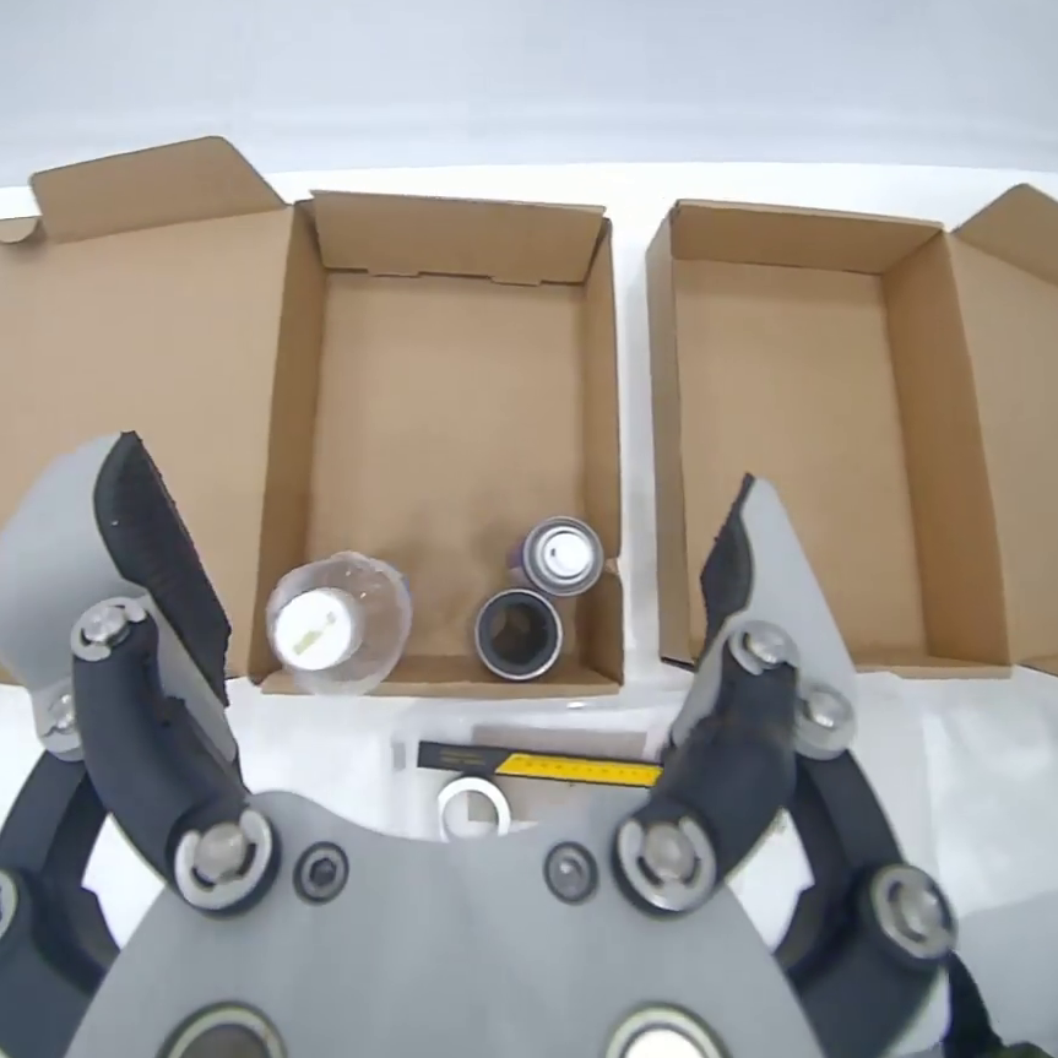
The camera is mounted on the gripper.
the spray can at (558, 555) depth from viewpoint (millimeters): 318
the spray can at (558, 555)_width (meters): 0.046
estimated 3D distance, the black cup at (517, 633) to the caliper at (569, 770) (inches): 4.4
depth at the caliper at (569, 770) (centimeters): 37.8
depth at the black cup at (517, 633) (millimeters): 345
